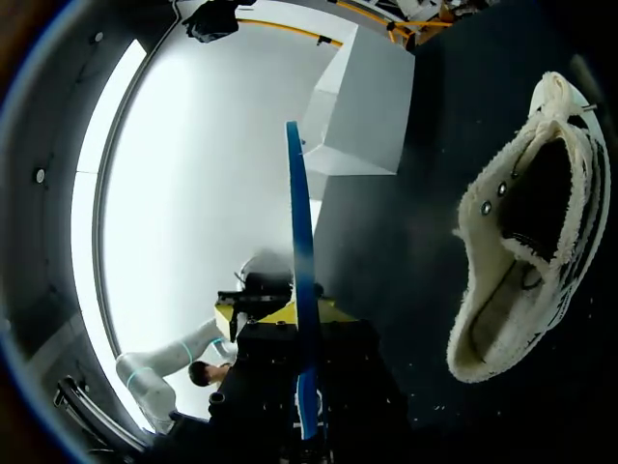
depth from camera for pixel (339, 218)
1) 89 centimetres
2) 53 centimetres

2)

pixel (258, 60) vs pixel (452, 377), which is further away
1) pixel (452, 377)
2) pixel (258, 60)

2)

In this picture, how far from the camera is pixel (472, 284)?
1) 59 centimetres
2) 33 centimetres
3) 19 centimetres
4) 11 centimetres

4)

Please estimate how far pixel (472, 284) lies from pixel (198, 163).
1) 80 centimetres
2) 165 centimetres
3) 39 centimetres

2)

